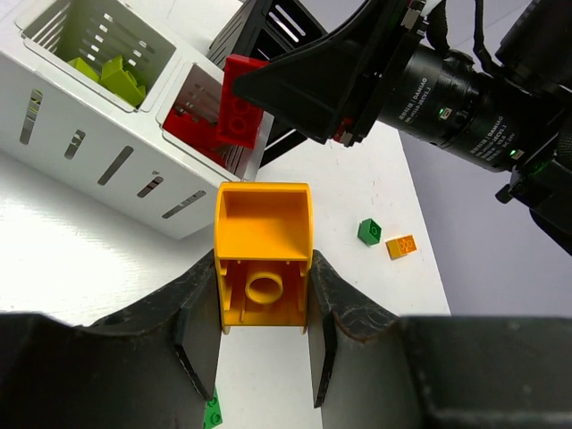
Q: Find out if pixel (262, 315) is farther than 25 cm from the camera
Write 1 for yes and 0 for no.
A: 0
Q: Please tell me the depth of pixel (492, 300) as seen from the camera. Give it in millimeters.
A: 716 mm.
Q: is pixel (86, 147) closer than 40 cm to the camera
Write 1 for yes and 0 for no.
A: 1
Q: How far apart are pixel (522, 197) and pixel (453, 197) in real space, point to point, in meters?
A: 0.597 m.
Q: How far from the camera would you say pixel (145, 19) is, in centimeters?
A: 26.5 cm.
